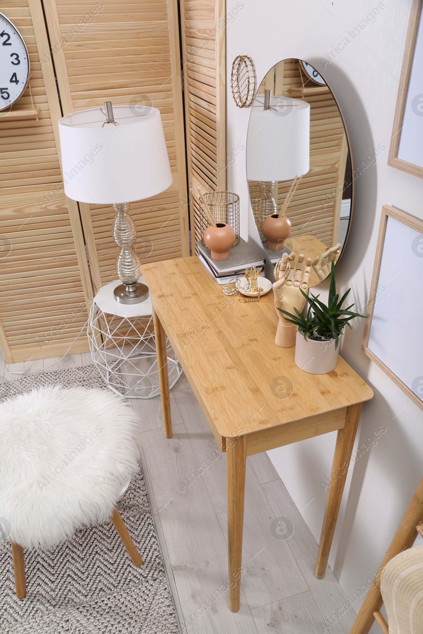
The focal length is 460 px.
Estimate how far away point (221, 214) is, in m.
1.689
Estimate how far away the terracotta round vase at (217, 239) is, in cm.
145.0
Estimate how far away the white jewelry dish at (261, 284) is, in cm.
140.9
